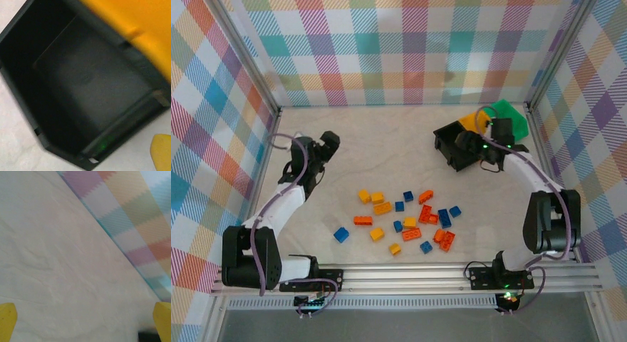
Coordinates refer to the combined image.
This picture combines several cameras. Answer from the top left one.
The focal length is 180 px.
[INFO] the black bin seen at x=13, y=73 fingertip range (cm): 14.0
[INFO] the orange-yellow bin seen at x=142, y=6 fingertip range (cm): 19.5
